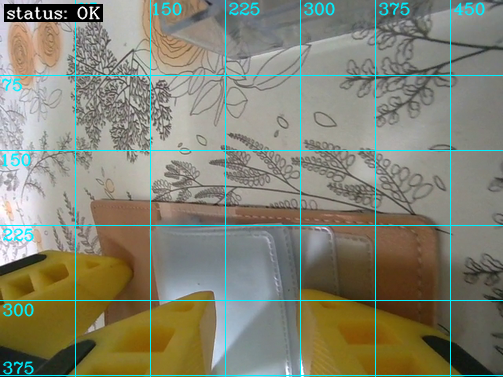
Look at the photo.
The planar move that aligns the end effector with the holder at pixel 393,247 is 3 cm to the right and 2 cm up.
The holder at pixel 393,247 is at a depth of 8 cm.
